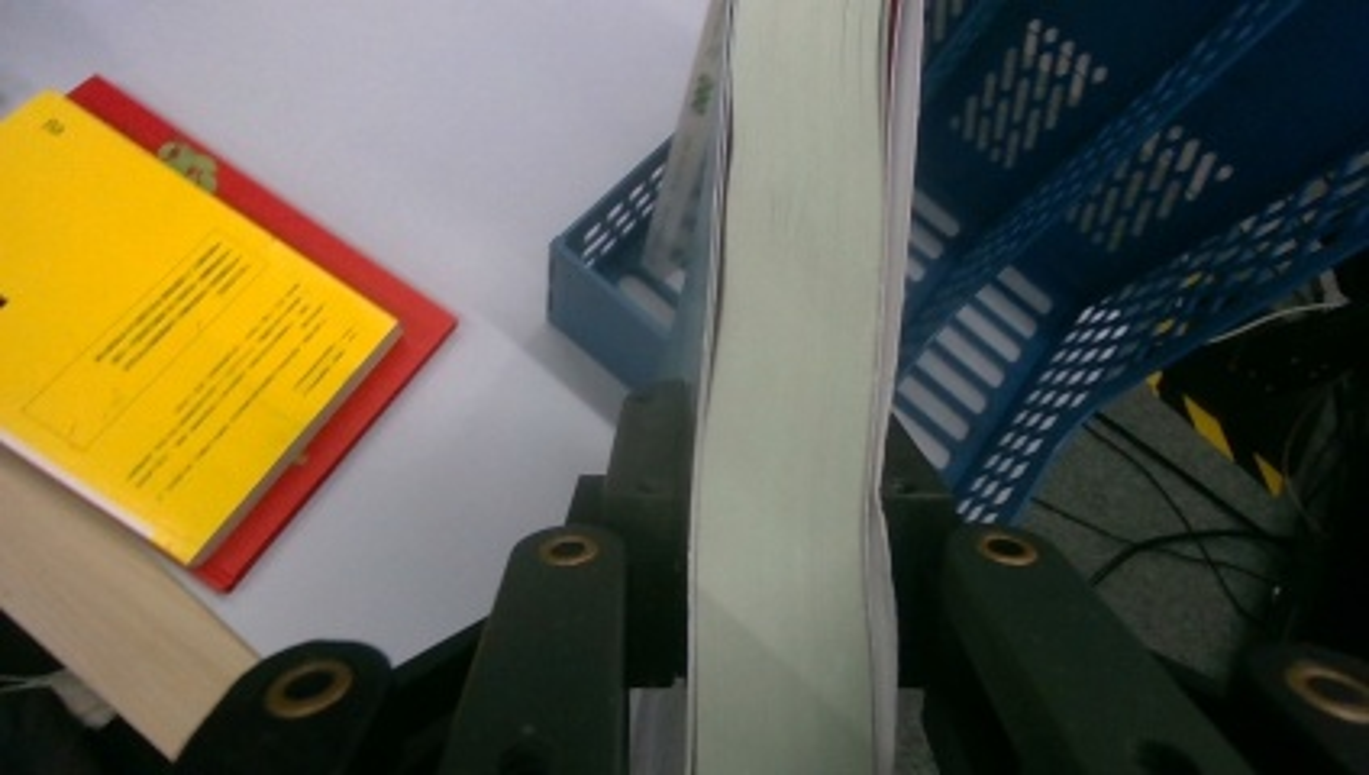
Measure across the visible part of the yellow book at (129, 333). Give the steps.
Real size ~ 14.6 cm
Edges: (42, 462), (219, 200)
Size in the image = sqrt((219 - 42)**2 + (462 - 200)**2) = 316 px
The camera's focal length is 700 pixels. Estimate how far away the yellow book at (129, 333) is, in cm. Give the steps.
Distance = focal length * real size / size in the image = 700 * 14.6 / 316 = 32.3 cm
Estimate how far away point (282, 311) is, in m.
0.351
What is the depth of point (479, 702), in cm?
5.2
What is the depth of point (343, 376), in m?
0.349
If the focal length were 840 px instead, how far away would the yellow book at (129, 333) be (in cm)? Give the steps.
Distance = focal length * real size / size in the image = 840 * 14.6 / 316 = 38.8 cm
